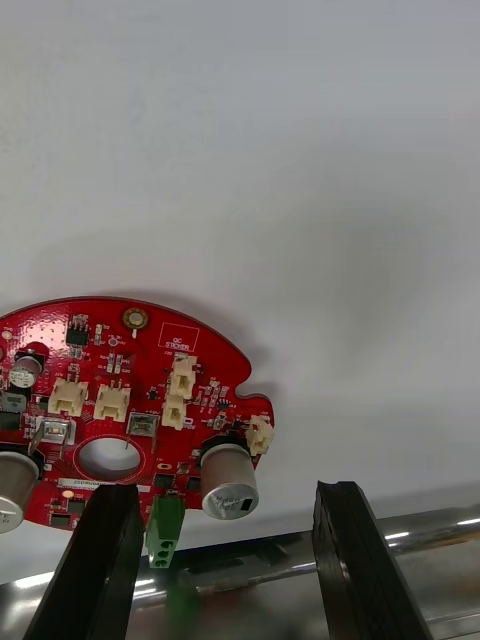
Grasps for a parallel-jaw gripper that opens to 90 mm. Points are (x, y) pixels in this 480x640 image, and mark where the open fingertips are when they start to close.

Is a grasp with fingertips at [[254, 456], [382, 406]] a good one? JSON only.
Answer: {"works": false, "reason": "finger_hits_object"}

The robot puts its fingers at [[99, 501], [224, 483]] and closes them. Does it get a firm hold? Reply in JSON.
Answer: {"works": false, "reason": "finger_hits_object"}

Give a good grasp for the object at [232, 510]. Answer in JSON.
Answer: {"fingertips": [[186, 439], [268, 487]]}

